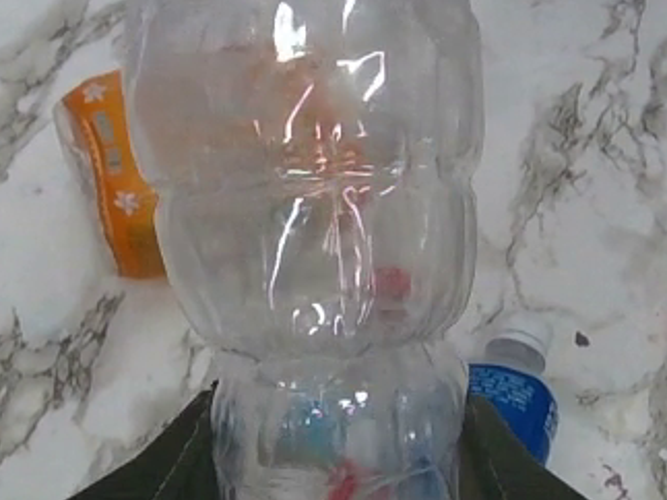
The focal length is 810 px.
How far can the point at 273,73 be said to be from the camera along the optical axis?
12.3cm

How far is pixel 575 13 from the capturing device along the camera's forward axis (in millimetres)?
539

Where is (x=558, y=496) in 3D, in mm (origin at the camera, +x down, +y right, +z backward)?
(29, 27, -93)

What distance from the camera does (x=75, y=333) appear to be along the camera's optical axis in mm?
443

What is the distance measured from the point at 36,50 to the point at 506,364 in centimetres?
34.1

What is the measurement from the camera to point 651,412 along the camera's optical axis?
1.418 feet

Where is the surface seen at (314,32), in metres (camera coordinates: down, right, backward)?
(-0.033, -0.003, -0.126)

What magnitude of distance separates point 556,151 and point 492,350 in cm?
14.6

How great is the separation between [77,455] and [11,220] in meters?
0.141

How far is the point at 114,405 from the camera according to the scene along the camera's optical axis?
42.8cm

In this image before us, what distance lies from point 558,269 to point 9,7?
0.374m

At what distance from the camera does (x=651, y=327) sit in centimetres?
45.2

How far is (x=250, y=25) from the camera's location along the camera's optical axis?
0.125 metres

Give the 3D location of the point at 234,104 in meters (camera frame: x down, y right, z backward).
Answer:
(-0.021, -0.014, -0.123)

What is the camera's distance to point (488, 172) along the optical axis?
19.25 inches

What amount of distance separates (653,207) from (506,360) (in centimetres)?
15.5

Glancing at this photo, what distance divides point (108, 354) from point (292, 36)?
1.135 ft

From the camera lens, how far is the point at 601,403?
1.422 feet
